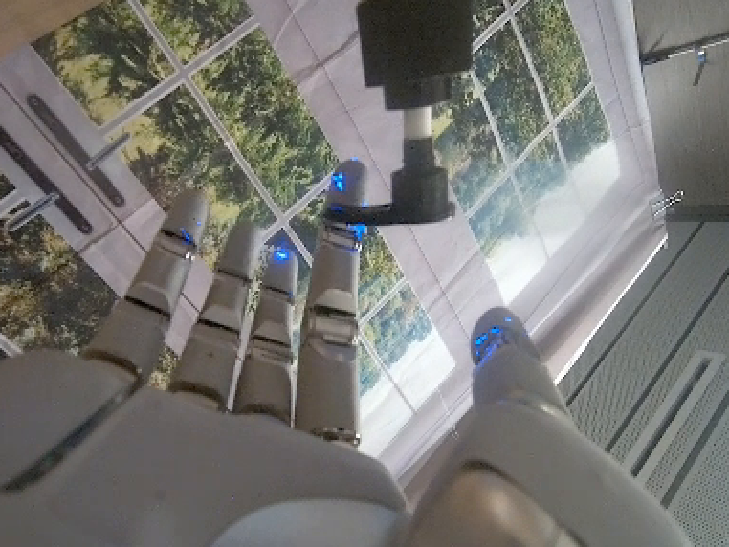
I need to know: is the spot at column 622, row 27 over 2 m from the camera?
No.
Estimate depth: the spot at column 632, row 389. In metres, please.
About 1.513 m from the camera.
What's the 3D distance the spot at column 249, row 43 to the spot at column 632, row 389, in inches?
They're about 61.8 in apart.
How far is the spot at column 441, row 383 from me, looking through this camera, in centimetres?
75.6 cm from the camera.
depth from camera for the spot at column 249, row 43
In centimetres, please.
It's roughly 53.6 cm from the lens.
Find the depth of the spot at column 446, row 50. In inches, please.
4.7 in or so.
